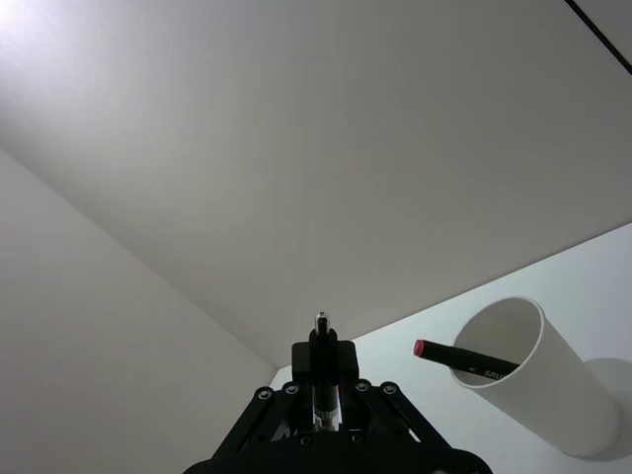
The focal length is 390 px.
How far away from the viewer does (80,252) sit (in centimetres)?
90.5

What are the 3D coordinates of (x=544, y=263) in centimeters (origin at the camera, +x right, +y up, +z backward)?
(30.0, -3.3, -50.2)

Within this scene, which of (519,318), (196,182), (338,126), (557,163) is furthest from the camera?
(196,182)

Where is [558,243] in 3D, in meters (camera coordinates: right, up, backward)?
(0.310, -0.007, -0.488)

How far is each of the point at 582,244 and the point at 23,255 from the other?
1.028 m

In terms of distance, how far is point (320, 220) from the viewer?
25.25 inches

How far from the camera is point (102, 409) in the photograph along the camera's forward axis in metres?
0.804

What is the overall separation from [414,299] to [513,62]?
1.315ft

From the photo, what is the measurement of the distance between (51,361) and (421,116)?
0.842 metres

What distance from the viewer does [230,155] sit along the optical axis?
63.1cm

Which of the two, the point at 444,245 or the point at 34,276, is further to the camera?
the point at 34,276

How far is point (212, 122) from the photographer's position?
60.3cm

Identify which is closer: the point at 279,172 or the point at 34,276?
the point at 279,172

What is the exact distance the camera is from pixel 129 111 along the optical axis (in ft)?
2.173

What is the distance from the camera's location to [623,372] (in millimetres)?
330

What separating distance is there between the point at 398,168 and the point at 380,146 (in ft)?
0.124

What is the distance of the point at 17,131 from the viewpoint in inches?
34.11
